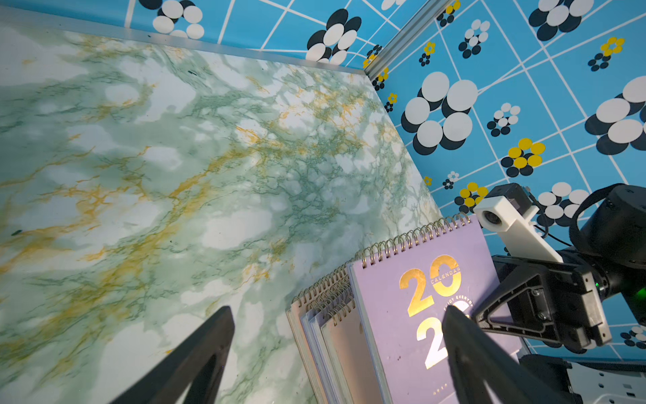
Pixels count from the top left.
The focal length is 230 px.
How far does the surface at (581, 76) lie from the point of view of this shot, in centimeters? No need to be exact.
about 51 cm
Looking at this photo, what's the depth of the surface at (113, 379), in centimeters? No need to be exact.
about 17 cm
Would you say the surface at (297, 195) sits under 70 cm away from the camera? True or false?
true
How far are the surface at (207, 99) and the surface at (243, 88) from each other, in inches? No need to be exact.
about 3 in
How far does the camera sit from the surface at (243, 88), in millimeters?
about 360 mm
